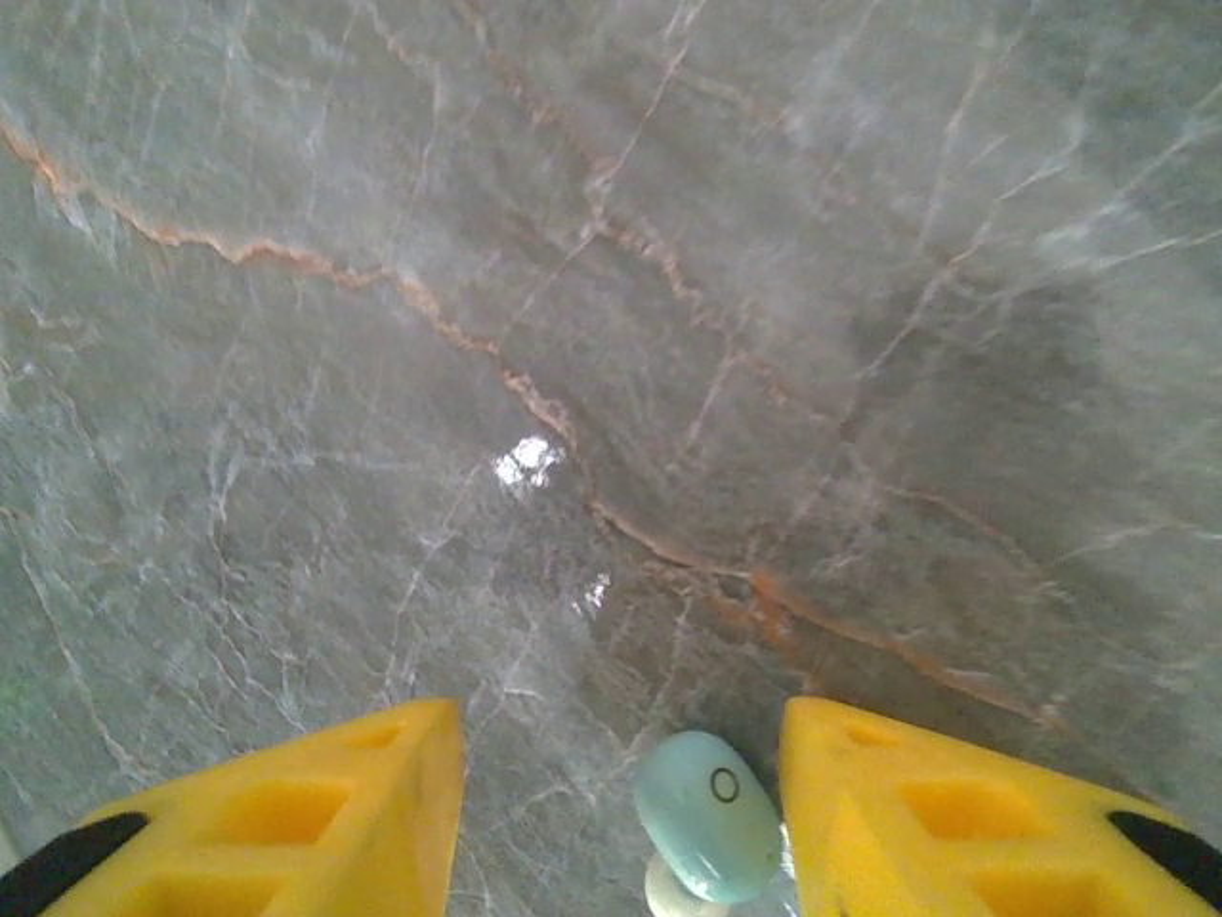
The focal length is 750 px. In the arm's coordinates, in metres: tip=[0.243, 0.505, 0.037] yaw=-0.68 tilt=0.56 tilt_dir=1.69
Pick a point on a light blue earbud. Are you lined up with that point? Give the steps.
Light blue earbud: at (707, 812)
Where the gripper would land: (662, 692)
Offset right in the picture ≈ 0.010 m
Offset up in the picture ≈ -0.010 m
Picture right, in the arm's axes = (cos(yaw), sin(yaw)) = (cos(-0.68), sin(-0.68)) = (0.778, -0.629)
Picture up, in the arm's axes = (-sin(yaw), cos(yaw)) = (0.629, 0.778)
Move = offset right * picture right + offset up * picture up = 0.010 * (0.778, -0.629) + (-0.010) * (0.629, 0.778) = (0.001, -0.014) m
Goal = tip + move = (0.243, 0.505) + (0.001, -0.014) = (0.244, 0.491) m
Length of the move = sqrt(0.001^2 + (-0.014)^2) = 0.014 m
Lined up (within 0.02 m)? 0.014 < 0.02, so yes
